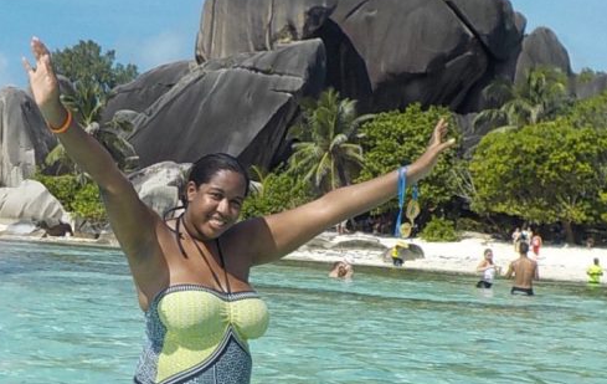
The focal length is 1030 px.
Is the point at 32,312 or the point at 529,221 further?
the point at 529,221

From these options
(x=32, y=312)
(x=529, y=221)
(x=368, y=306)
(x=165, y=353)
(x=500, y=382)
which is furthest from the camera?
(x=529, y=221)

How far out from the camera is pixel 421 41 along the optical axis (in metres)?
51.8

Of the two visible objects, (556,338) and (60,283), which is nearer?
(556,338)

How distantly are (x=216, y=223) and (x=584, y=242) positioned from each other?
3664cm

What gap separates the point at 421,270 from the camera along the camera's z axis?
28505mm

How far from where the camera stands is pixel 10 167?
160ft

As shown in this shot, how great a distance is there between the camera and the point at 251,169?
147 ft

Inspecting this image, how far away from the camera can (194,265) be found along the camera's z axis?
430 cm

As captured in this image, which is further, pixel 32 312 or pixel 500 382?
pixel 32 312

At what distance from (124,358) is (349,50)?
45699 millimetres

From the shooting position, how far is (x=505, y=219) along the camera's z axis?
41401 millimetres

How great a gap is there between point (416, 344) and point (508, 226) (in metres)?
31.8

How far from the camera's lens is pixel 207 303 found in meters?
4.26

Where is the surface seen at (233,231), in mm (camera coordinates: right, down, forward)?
(-302, 173, 4464)

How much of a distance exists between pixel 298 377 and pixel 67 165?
42768mm

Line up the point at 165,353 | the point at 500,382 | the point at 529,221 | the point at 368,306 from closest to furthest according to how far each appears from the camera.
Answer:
the point at 165,353
the point at 500,382
the point at 368,306
the point at 529,221

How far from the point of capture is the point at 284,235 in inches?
181

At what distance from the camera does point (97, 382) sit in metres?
6.67

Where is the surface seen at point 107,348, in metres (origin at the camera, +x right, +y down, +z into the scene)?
(-1.65, 1.32, 8.55)

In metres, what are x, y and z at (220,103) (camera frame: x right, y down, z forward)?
(-3.74, -3.96, 46.15)

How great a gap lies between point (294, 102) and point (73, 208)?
10932 millimetres

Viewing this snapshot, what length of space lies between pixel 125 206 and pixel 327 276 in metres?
19.0
